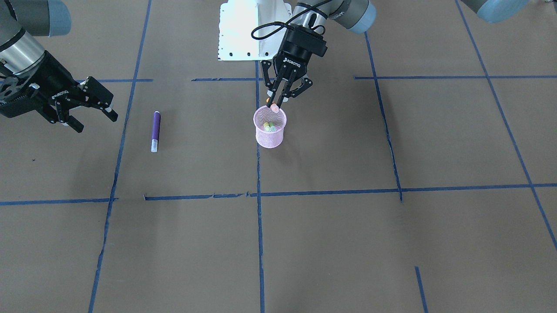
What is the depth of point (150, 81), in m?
0.97
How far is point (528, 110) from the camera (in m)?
0.99
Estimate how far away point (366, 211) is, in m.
0.83
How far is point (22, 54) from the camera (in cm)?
50.5
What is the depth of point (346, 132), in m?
0.93
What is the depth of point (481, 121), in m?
0.97
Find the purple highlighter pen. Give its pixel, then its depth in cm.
(156, 120), 90.8 cm
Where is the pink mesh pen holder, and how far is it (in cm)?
(270, 129), 80.5 cm
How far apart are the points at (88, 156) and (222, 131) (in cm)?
38.2
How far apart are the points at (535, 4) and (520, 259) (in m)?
1.05
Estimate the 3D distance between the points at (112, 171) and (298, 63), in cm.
59.6
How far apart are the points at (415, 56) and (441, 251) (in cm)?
67.2
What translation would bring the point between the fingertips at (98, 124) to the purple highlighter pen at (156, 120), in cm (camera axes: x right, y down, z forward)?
3.3, -3.8, 23.7
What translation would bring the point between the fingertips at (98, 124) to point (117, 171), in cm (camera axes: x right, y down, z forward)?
-5.3, 11.3, 17.3
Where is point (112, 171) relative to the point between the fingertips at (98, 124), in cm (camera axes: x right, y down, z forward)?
-6.7, 11.5, 17.3
